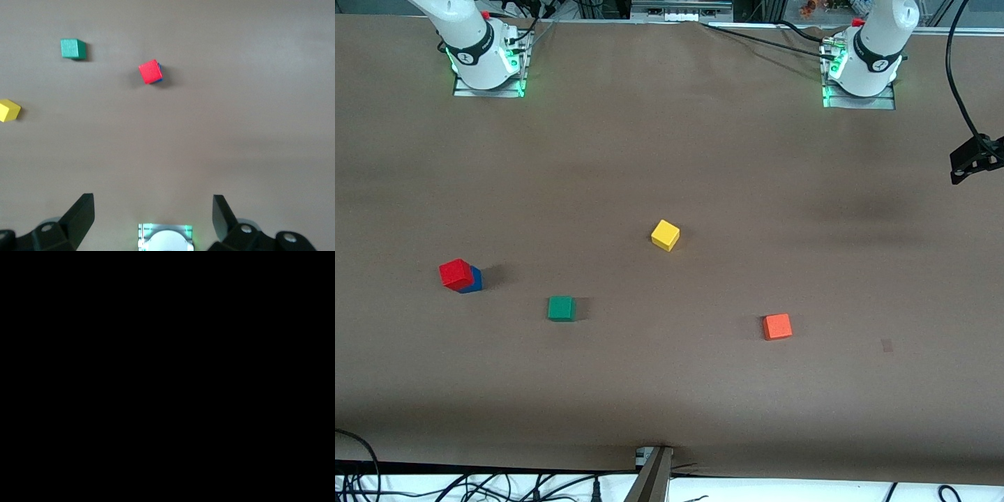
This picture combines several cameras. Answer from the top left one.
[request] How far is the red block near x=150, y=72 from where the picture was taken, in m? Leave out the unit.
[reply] 0.533
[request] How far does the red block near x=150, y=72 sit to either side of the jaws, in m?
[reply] 0.034 left
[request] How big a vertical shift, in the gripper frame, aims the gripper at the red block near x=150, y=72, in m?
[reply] 0.159 up
